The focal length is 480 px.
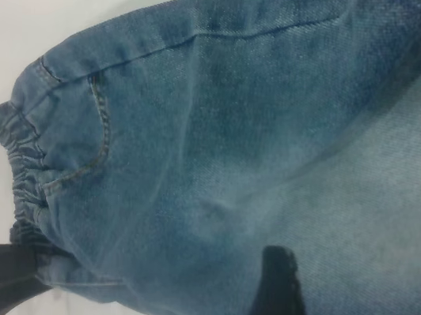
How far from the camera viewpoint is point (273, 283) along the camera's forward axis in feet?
0.334

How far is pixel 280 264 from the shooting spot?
110 mm

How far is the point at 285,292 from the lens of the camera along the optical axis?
9.8 cm

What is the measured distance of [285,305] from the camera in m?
0.093

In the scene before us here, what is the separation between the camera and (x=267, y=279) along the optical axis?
104 mm
